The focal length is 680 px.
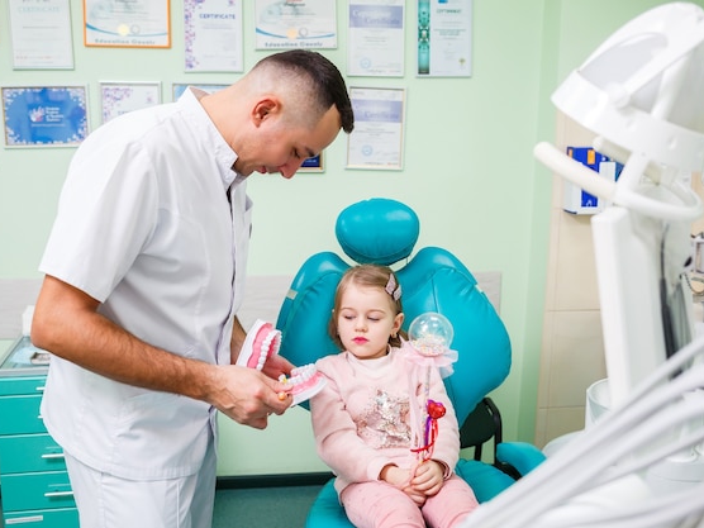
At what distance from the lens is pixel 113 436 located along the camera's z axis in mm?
1436

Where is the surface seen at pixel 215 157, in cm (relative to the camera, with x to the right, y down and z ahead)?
(-29, -23, 146)

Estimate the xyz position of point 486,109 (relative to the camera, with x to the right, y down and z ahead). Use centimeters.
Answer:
(52, -59, 263)

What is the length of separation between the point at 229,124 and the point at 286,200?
46.0 inches

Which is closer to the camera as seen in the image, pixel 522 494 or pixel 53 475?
pixel 522 494

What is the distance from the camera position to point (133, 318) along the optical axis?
4.60 feet

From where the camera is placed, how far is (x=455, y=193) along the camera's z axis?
8.77ft

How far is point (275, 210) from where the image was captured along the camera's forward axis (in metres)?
2.62

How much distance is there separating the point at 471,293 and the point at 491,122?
91 cm

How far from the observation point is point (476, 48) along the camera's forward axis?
8.46 ft

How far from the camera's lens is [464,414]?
205 centimetres

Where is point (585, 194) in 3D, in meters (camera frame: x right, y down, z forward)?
(0.84, -0.25, 2.45)

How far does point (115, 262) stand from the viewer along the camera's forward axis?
126 cm

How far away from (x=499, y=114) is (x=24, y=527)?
2229 mm

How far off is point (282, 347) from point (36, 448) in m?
0.95

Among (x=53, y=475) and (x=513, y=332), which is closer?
(x=53, y=475)

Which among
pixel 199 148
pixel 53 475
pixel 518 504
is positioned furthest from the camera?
pixel 53 475

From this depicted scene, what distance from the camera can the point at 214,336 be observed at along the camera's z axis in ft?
5.07

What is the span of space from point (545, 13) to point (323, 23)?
0.84m

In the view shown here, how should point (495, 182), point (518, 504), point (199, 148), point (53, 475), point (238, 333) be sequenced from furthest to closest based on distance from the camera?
point (495, 182)
point (53, 475)
point (238, 333)
point (199, 148)
point (518, 504)

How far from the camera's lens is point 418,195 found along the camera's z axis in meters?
2.66

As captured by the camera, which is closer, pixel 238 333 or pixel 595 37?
pixel 238 333

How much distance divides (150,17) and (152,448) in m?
1.63
